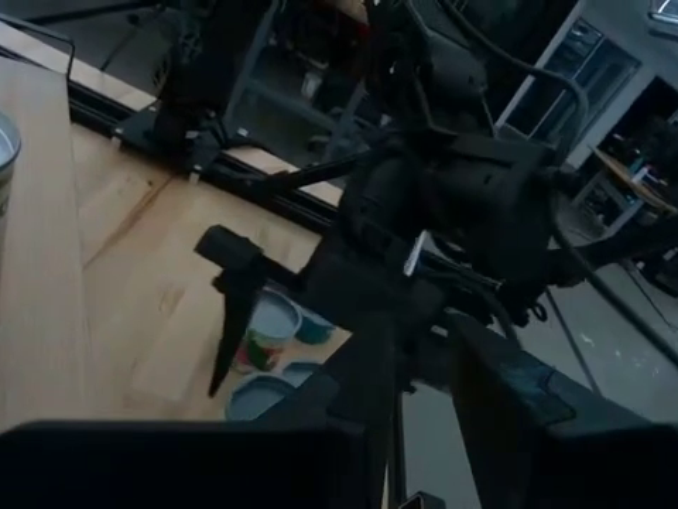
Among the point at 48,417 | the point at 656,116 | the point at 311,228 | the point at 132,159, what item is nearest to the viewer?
the point at 48,417

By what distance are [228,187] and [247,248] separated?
0.42 meters

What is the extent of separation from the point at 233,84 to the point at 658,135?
4.86 m

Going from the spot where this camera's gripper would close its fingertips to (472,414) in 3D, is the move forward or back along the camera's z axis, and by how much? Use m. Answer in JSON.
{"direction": "back", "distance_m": 0.023}

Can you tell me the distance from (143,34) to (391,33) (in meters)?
3.80

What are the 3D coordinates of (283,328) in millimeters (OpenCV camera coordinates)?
(-52, 71, 444)

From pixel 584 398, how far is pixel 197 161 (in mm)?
667

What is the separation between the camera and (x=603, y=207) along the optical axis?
4390mm

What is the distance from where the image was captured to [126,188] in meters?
0.58

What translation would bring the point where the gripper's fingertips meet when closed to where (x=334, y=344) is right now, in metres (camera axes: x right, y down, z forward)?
(-0.026, 0.085, 0.433)

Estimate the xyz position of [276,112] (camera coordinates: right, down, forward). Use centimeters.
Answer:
(-43.3, -99.7, 327.5)

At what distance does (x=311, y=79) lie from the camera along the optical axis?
288.1 centimetres

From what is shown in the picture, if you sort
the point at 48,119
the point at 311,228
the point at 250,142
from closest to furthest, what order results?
1. the point at 48,119
2. the point at 311,228
3. the point at 250,142

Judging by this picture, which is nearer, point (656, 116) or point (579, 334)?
point (579, 334)

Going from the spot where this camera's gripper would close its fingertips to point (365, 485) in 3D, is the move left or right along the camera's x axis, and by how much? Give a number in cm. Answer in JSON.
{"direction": "left", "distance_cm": 1.8}

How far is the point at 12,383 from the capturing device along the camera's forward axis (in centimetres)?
19.9

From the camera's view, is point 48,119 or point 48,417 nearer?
point 48,417

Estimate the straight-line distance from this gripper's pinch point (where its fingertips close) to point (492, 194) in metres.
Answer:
0.16

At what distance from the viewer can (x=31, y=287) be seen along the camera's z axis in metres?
0.24

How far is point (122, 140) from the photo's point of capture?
64.5 cm

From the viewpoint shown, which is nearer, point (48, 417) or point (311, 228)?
point (48, 417)

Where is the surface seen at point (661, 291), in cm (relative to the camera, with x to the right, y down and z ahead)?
(318.7, 36.9, 419.1)

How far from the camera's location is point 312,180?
66.6 cm

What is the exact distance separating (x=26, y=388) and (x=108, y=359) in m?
0.21

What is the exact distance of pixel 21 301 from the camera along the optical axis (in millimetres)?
231

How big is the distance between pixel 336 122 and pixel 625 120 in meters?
3.77

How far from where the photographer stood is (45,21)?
293.5 centimetres
